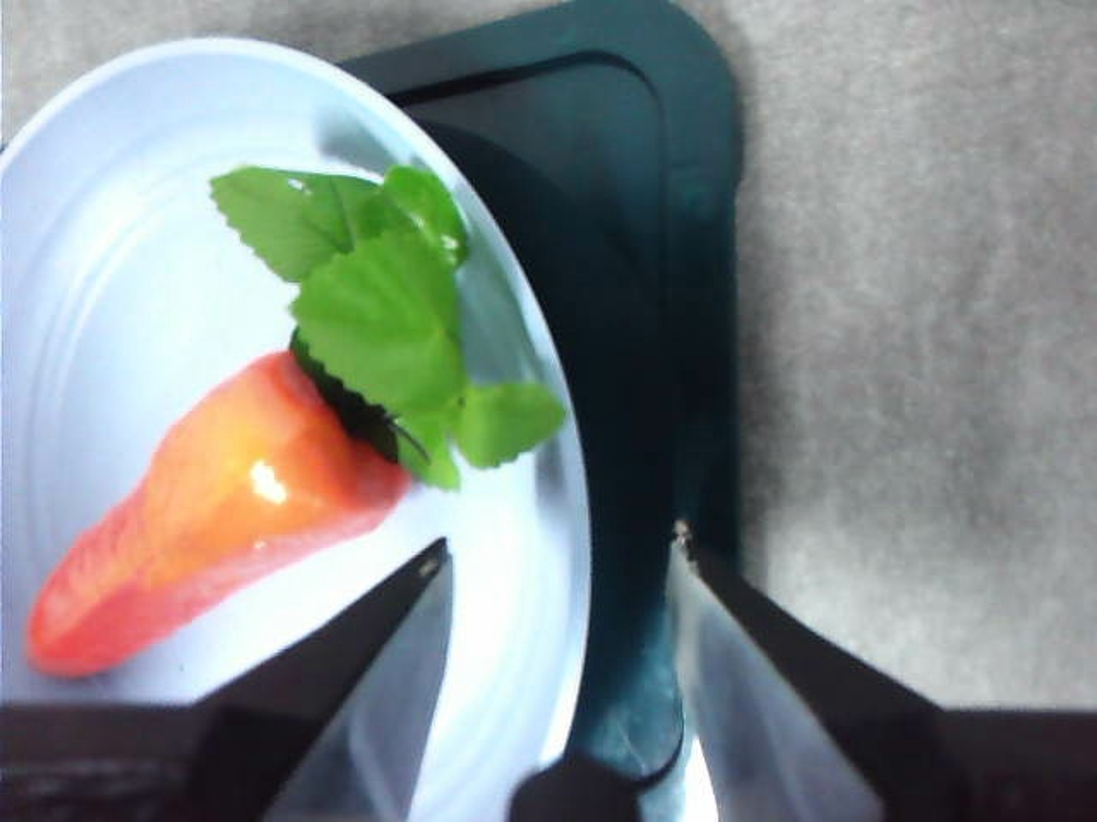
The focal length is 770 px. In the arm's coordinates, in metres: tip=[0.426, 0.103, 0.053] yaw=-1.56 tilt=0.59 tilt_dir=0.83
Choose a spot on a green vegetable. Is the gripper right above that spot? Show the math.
Green vegetable: pixel (374, 252)
Where the gripper would land: (576, 590)
Gap right in the image ≈ -0.017 m
Gap up in the image ≈ 0.051 m
Image right, in the arm's axes = (cos(yaw), sin(yaw)) = (cos(-1.56), sin(-1.56)) = (0.011, -1.000)
Image up, in the arm's axes = (-sin(yaw), cos(yaw)) = (1.000, 0.011)
Move = gap right * image right + gap up * image up = -0.017 * (0.011, -1.000) + 0.051 * (1.000, 0.011) = (0.051, 0.018) m
Target = tip + move = (0.426, 0.103) + (0.051, 0.018) = (0.477, 0.121) m
Length of the move = sqrt(0.051^2 + 0.018^2) = 0.054 m
Lined up (within 0.02 m)? 0.054 >= 0.02, so no
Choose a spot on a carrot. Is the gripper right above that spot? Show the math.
Carrot: pixel (257, 480)
Where the gripper would land: (576, 590)
Gap right in the image ≈ -0.051 m
Gap up in the image ≈ 0.018 m
Image right, in the arm's axes = (cos(yaw), sin(yaw)) = (cos(-1.56), sin(-1.56)) = (0.011, -1.000)
Image up, in the arm's axes = (-sin(yaw), cos(yaw)) = (1.000, 0.011)
Move = gap right * image right + gap up * image up = -0.051 * (0.011, -1.000) + 0.018 * (1.000, 0.011) = (0.017, 0.051) m
Target = tip + move = (0.426, 0.103) + (0.017, 0.051) = (0.443, 0.154) m
Length of the move = sqrt(0.017^2 + 0.051^2) = 0.054 m
Lined up (within 0.02 m)? 0.054 >= 0.02, so no
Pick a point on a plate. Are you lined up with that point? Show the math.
Plate: pixel (134, 300)
Where the gripper would land: (576, 590)
Gap right in the image ≈ -0.131 m
Gap up in the image ≈ 0.057 m
Image right, in the arm's axes = (cos(yaw), sin(yaw)) = (cos(-1.56), sin(-1.56)) = (0.011, -1.000)
Image up, in the arm's axes = (-sin(yaw), cos(yaw)) = (1.000, 0.011)
Move = gap right * image right + gap up * image up = -0.131 * (0.011, -1.000) + 0.057 * (1.000, 0.011) = (0.056, 0.132) m
Target = tip + move = (0.426, 0.103) + (0.056, 0.132) = (0.482, 0.235) m
Length of the move = sqrt(0.056^2 + 0.132^2) = 0.143 m
Lined up (within 0.02 m)? 0.143 >= 0.02, so no
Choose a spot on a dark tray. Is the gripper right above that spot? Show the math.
Dark tray: pixel (585, 112)
Where the gripper would land: (576, 590)
Gap right in the image ≈ -0.007 m
Gap up in the image ≈ 0.087 m
Image right, in the arm's axes = (cos(yaw), sin(yaw)) = (cos(-1.56), sin(-1.56)) = (0.011, -1.000)
Image up, in the arm's axes = (-sin(yaw), cos(yaw)) = (1.000, 0.011)
Move = gap right * image right + gap up * image up = -0.007 * (0.011, -1.000) + 0.087 * (1.000, 0.011) = (0.087, 0.008) m
Target = tip + move = (0.426, 0.103) + (0.087, 0.008) = (0.513, 0.111) m
Length of the move = sqrt(0.087^2 + 0.008^2) = 0.087 m
Lined up (within 0.02 m)? 0.087 >= 0.02, so no
